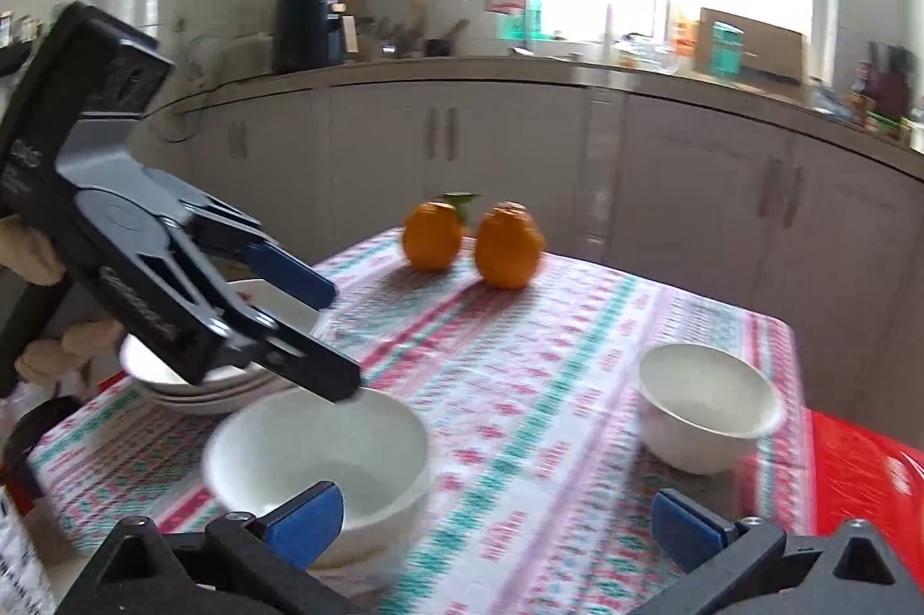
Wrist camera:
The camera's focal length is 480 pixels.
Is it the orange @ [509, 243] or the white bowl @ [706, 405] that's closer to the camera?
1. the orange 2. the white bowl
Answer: 2.
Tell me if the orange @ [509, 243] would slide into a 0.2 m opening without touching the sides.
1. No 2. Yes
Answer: 2.
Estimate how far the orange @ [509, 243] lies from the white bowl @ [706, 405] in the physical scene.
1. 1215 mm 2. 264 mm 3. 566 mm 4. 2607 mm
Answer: 2.
